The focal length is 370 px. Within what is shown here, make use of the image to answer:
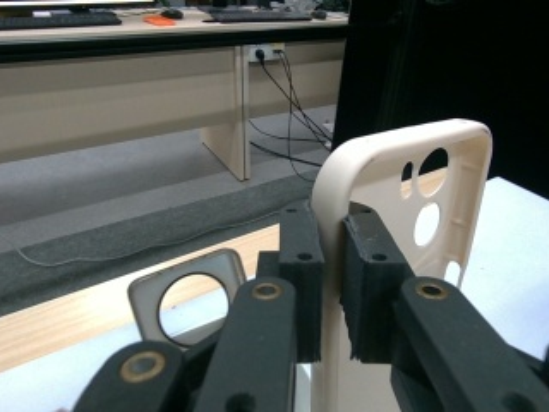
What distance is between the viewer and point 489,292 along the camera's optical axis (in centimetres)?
42.5

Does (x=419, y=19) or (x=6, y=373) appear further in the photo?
(x=419, y=19)

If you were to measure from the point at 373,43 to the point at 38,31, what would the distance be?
3.731 feet

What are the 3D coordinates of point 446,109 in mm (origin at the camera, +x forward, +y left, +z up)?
(1329, -633, 356)

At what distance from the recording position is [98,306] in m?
0.438

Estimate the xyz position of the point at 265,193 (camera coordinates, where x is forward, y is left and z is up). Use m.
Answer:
(1.868, 0.044, 0.064)

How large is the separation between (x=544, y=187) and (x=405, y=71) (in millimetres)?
636

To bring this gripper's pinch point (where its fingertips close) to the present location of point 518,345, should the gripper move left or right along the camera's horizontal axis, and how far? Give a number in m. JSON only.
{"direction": "right", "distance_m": 0.235}

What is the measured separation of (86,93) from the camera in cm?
141.3

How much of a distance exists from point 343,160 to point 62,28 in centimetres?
157.3

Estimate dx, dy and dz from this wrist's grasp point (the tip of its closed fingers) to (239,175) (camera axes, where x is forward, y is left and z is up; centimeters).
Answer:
(185.2, 19.6, 16.4)

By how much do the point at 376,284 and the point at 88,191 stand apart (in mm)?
2015

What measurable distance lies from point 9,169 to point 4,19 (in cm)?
87.7

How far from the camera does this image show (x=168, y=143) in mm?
2325

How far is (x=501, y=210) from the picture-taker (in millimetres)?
567

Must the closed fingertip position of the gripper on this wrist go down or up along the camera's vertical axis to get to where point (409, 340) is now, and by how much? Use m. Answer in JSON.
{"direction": "down", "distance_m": 0.017}

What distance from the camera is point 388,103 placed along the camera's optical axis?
148.2 centimetres

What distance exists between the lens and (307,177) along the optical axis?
6.522 ft

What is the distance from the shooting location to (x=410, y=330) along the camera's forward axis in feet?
0.211

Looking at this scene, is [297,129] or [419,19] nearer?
[419,19]

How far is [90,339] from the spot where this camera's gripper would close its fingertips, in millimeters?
352

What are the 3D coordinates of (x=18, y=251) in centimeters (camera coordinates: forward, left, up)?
(149.8, 99.8, -17.8)

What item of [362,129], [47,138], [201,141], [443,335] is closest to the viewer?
[443,335]

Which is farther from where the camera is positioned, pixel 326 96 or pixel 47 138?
pixel 326 96

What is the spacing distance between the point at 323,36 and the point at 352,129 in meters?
0.450

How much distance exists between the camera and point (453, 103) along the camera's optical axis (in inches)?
51.20

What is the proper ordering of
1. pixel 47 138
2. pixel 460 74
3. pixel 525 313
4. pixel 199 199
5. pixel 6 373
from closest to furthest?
pixel 6 373 → pixel 525 313 → pixel 460 74 → pixel 47 138 → pixel 199 199
